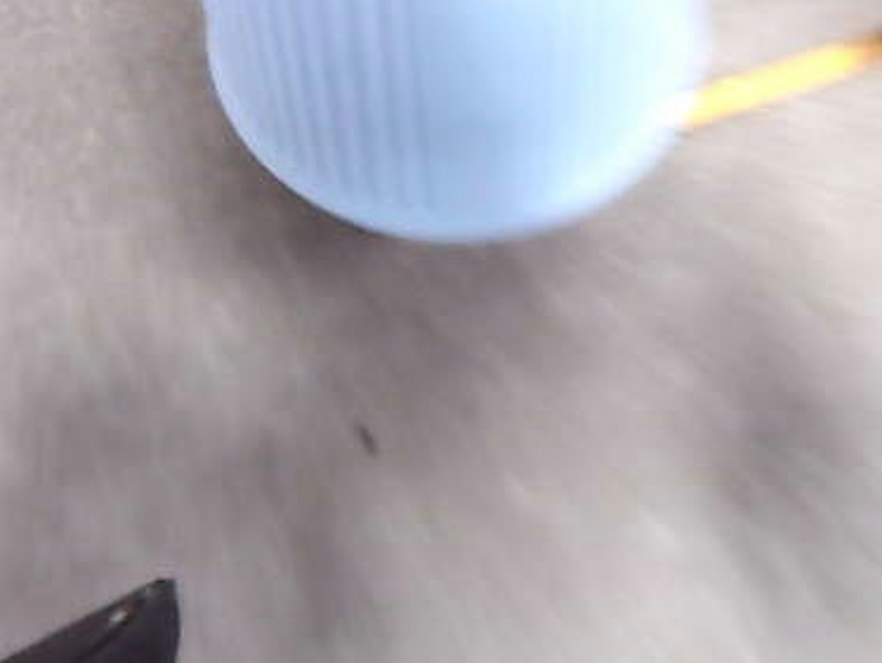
**Question:** According to the camera on the gripper, do we move up or down to point at the pale blue cup at (453, 12)?
**Answer:** up

**Question:** how much further does the gripper need to advance to be level with the pale blue cup at (453, 12)
**Answer:** 3.2 centimetres

**Question:** How far sideways must you move the gripper to be aligned with the pale blue cup at (453, 12)?
**Answer:** left: 1.1 centimetres

